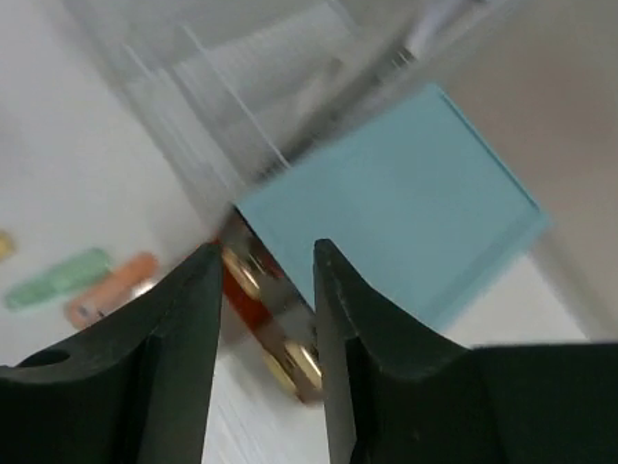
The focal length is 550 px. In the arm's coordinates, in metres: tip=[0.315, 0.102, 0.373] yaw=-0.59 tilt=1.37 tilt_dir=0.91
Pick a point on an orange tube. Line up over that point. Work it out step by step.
Orange tube: at (111, 292)
Going straight down, the gripper lands at: (143, 397)
Gap right in the image: about -0.037 m
Gap up in the image: about 0.082 m
Image right, in the arm's axes = (cos(yaw), sin(yaw)) = (cos(-0.59), sin(-0.59)) = (0.831, -0.556)
Image up, in the arm's axes = (-sin(yaw), cos(yaw)) = (0.556, 0.831)
Move = gap right * image right + gap up * image up = -0.037 * (0.831, -0.556) + 0.082 * (0.556, 0.831) = (0.015, 0.089) m
Target = tip + move = (0.315, 0.102) + (0.015, 0.089) = (0.330, 0.191) m
Length of the move = sqrt(0.015^2 + 0.089^2) = 0.090 m
Already lined up (within 0.02 m)? 0.090 >= 0.02, so no
